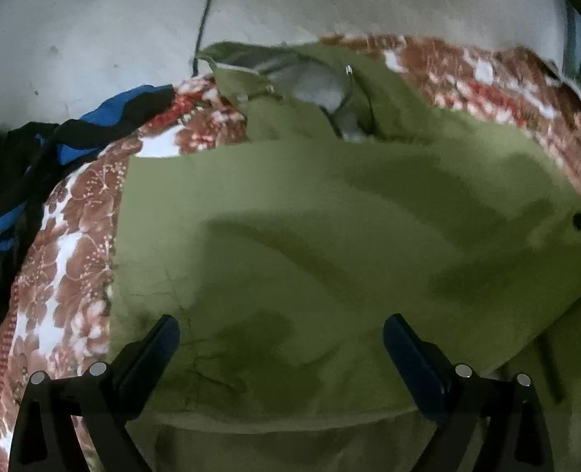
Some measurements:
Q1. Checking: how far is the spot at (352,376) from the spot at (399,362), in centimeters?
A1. 6.5

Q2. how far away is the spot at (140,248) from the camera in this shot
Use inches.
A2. 7.8

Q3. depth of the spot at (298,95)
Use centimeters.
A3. 30.0

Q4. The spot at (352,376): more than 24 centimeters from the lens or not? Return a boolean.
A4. false

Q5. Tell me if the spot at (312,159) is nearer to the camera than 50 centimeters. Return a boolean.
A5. true

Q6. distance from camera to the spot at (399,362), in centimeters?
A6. 8.9

